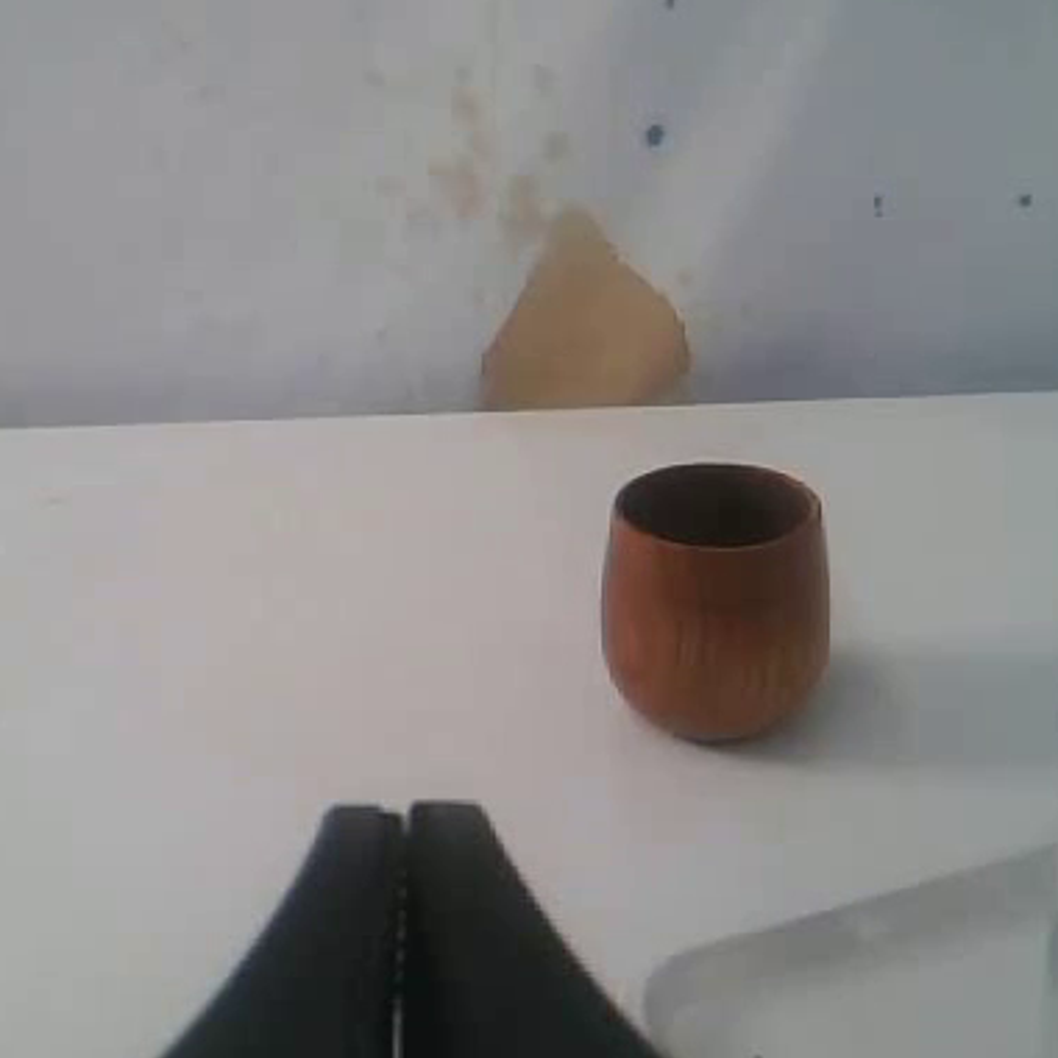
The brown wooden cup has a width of 6.9 centimetres.
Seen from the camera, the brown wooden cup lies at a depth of 41.0 centimetres.
